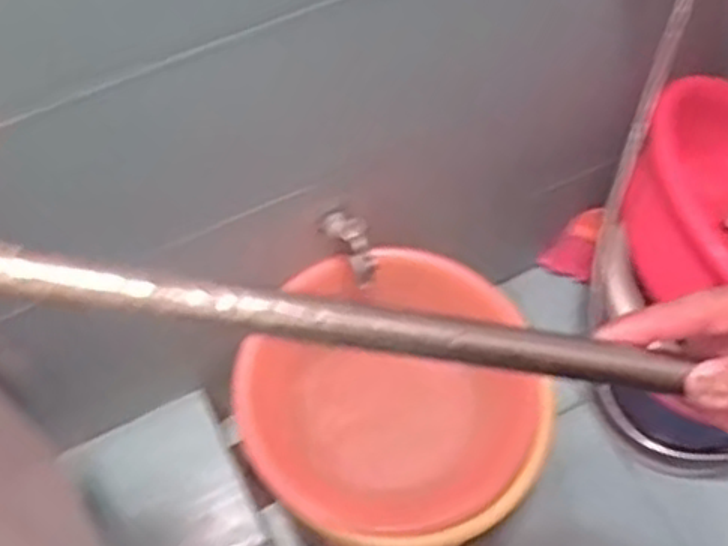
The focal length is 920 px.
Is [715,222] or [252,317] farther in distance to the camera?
[715,222]

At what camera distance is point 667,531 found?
4.134ft

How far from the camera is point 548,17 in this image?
3.594 ft

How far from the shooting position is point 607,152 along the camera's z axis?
4.114 feet

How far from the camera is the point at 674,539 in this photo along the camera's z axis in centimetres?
125.8

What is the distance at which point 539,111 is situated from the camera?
4.023 feet

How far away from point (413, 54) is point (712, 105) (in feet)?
1.22

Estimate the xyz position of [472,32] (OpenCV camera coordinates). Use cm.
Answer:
(13.4, -29.9, 113.8)

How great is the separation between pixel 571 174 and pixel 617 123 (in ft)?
0.37

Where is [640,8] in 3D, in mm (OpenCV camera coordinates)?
(322, -309, 1071)

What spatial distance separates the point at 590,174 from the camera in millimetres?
1289

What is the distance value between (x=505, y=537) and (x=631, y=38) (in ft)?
2.21

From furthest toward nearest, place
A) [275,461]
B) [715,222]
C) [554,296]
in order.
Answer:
[554,296], [715,222], [275,461]

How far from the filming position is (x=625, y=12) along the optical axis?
1073mm

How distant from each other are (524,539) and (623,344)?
0.94 metres

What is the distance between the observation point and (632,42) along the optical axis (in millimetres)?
1111

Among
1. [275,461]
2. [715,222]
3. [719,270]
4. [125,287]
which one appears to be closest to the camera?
[125,287]

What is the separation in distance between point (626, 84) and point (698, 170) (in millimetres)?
153

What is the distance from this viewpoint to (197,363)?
1.24 meters

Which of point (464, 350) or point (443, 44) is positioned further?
point (443, 44)

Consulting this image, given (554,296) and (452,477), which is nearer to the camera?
(452,477)

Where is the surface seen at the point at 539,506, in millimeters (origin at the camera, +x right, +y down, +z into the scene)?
(238, 316, 1268)

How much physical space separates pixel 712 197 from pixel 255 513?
0.69 metres
